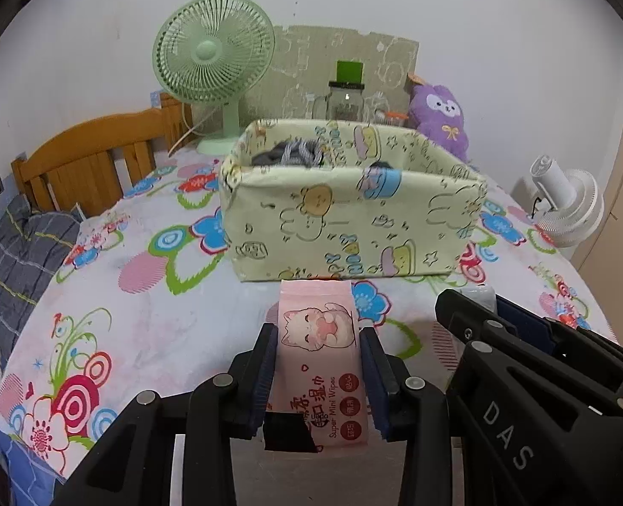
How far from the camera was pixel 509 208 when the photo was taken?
0.36 m

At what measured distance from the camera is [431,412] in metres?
0.06

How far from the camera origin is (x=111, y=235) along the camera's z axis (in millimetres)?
257

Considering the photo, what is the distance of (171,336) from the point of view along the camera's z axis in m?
0.17

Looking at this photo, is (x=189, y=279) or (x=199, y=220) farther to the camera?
(x=199, y=220)

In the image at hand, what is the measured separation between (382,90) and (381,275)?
539 mm

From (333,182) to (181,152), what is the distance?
1.621 ft

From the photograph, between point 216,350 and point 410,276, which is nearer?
point 216,350

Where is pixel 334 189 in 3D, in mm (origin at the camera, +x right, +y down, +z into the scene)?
(14, -38, 154)

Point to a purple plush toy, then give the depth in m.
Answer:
[439,116], 0.463 m

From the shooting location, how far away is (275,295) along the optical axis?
200mm

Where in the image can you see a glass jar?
(346,101)

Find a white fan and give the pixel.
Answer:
(569, 206)

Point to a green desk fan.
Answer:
[212, 57]

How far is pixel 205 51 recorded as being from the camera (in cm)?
29.4

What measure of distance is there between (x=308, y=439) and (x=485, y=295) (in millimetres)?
108

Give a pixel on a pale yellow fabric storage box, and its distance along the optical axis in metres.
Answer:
(352, 218), 0.172 metres

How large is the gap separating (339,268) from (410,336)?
0.245ft

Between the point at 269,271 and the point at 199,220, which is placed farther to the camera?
the point at 199,220

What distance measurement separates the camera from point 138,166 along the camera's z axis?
60.2 centimetres

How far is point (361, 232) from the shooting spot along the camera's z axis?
0.588 feet

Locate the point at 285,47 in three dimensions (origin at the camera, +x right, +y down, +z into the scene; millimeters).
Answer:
(-64, -479, 468)

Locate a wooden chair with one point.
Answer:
(89,159)
